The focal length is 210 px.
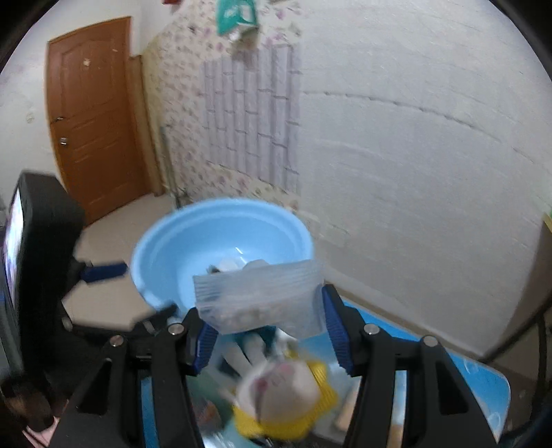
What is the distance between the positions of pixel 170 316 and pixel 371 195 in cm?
61.9

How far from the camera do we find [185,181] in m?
1.486

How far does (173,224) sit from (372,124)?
55.9cm

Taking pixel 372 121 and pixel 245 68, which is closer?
pixel 372 121

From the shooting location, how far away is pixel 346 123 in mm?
548

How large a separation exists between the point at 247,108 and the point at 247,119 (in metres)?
0.048

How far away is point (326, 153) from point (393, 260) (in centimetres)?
43.2

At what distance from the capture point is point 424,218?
51.3cm

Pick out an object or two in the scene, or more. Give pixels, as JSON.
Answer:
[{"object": "clear zip bag", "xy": [259, 296]}]

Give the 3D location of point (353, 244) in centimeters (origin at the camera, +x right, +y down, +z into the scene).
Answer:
(29.0, 4.3, 74.5)

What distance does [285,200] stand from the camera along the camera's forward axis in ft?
2.885

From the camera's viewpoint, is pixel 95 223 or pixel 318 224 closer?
pixel 318 224

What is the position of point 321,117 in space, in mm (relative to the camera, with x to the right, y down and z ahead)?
(148, -364, 591)

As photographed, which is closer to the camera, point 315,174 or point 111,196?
point 315,174

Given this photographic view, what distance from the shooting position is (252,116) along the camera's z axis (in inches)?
30.25

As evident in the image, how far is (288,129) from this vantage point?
69.5 centimetres

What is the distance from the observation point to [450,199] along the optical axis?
43.0 cm

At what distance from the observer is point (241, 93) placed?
741mm
